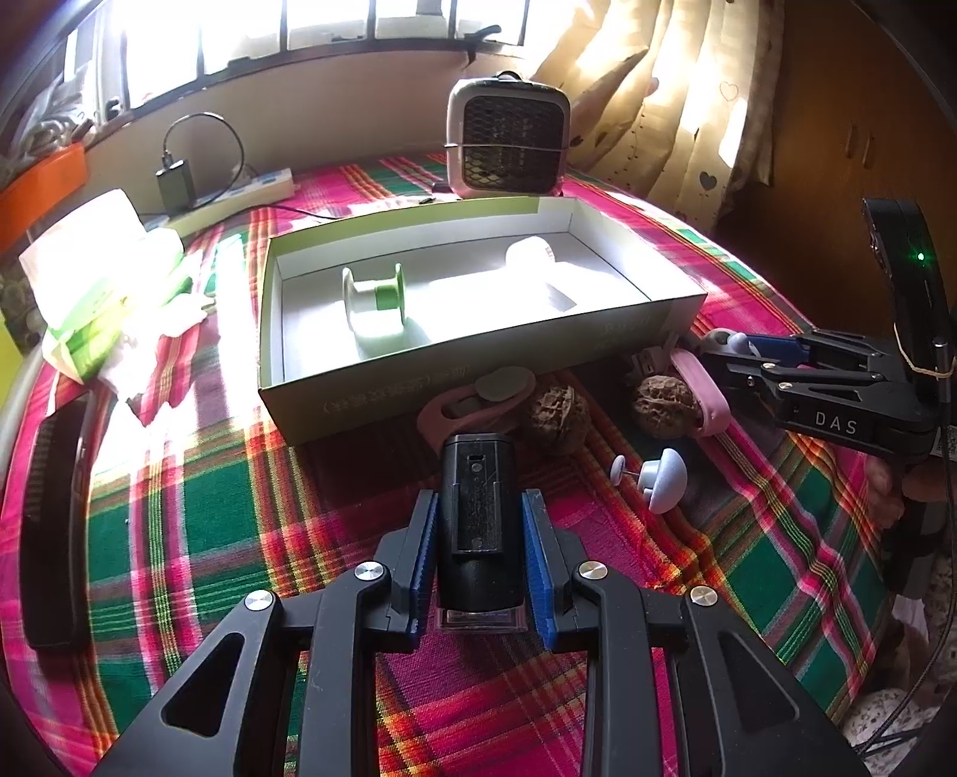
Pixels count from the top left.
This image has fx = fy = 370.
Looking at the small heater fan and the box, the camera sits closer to the box.
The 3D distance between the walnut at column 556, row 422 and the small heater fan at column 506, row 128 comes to 29 centimetres.
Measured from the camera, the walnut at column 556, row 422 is 14 centimetres away.
